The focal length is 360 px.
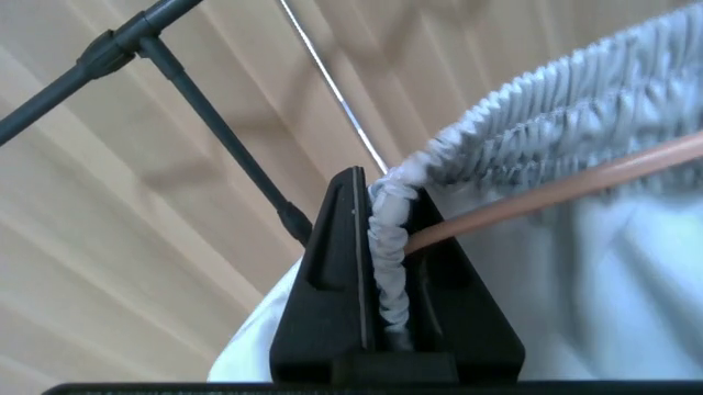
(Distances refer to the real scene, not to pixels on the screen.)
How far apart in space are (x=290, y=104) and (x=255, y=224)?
0.24 m

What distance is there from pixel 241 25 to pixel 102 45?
21.1 cm

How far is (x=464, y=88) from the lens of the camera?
25.80 inches

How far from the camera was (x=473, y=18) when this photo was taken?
0.60 m

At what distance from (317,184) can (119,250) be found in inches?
16.24

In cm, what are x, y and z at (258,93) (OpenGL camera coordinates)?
(-15.2, 17.2, -59.9)

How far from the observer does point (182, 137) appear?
595 mm

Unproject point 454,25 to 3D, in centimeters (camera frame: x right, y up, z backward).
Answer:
(17.8, 28.7, -59.8)

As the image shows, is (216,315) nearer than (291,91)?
No

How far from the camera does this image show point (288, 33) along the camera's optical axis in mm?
554

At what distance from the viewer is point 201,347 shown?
85.2 cm

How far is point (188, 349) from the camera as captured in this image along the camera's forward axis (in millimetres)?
843

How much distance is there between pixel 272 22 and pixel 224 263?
18.66 inches

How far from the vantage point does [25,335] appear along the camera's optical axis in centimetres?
74.7

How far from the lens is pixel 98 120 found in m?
0.56

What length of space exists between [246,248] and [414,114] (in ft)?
1.41

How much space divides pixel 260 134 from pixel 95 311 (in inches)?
20.89

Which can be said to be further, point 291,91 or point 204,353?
point 204,353

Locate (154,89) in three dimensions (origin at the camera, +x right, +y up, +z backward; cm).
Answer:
(-30.7, 16.8, -55.7)

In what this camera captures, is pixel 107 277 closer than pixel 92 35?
No

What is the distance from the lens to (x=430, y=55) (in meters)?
0.62
